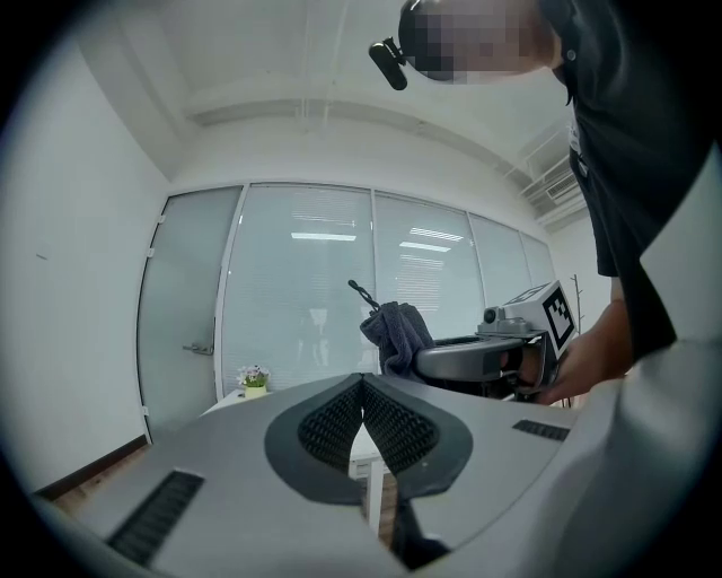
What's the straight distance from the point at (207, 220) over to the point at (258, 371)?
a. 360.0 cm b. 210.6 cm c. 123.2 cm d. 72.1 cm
c
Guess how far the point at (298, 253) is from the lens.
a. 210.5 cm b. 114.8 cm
b
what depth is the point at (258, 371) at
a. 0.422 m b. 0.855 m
b
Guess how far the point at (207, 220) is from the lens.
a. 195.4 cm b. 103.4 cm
b
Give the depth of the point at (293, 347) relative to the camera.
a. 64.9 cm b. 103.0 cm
b
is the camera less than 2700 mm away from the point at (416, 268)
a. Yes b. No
a
